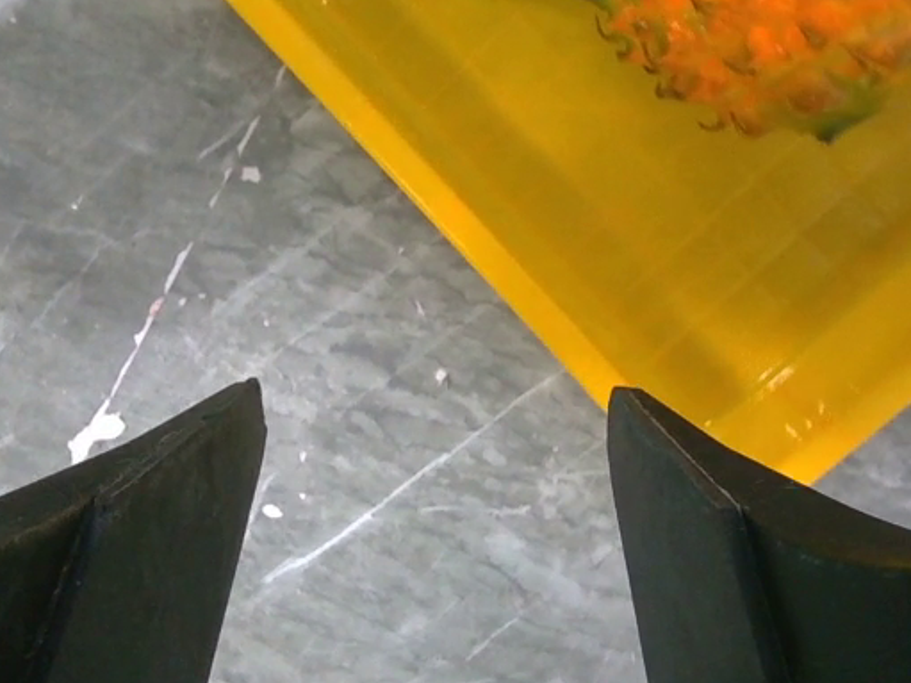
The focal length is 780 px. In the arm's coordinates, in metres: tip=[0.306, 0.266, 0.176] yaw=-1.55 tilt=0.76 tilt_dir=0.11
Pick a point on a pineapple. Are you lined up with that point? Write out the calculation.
Pineapple: pixel (774, 6)
Spot straight below the gripper: (488, 304)
Gap right in the image ≈ 0.082 m
Gap up in the image ≈ 0.090 m
Image right, in the arm's axes = (cos(yaw), sin(yaw)) = (cos(-1.55), sin(-1.55)) = (0.021, -1.000)
Image up, in the arm's axes = (-sin(yaw), cos(yaw)) = (1.000, 0.021)
Move = gap right × image right + gap up × image up = 0.082 × (0.021, -1.000) + 0.090 × (1.000, 0.021) = (0.092, -0.080) m
New position = tip + move = (0.306, 0.266) + (0.092, -0.080) = (0.398, 0.186) m
Length of the move = √(0.092² + (-0.080)²) = 0.122 m
Lined up (within 0.02 m)? 0.122 ≥ 0.02, so no
